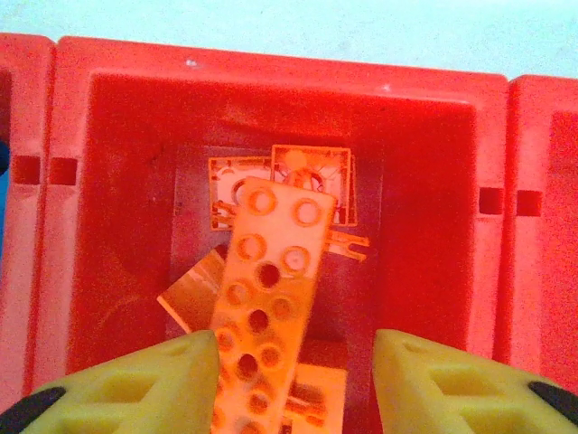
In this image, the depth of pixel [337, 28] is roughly 0.171 meters.
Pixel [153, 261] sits 0.142 meters from the camera.
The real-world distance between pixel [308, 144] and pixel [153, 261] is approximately 0.078 meters.
